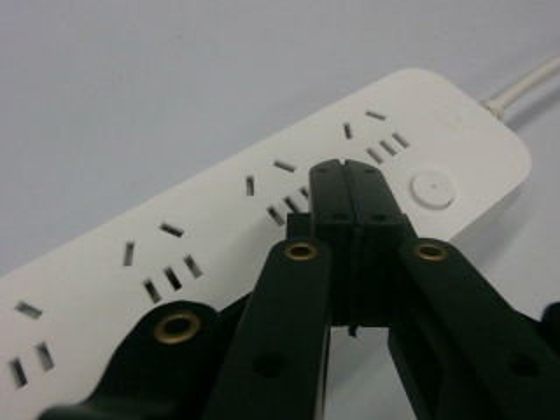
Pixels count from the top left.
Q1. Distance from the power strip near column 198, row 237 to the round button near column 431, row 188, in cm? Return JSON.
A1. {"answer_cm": 7.8}

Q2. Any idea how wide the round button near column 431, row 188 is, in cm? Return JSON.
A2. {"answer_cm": 1.5}

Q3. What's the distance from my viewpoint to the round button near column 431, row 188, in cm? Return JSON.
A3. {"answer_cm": 12.9}

